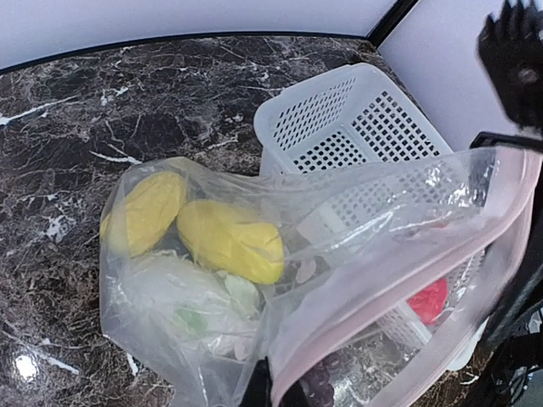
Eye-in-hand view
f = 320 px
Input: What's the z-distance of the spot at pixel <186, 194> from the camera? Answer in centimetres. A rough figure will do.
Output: 31 centimetres
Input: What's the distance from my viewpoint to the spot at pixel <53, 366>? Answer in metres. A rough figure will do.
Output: 0.21 metres
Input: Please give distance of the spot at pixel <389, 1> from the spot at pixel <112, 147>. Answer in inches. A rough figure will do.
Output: 27 inches
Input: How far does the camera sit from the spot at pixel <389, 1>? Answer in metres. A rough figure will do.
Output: 0.62 metres
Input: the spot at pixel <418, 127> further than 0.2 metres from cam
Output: yep
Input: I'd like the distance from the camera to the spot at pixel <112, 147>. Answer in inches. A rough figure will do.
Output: 13 inches
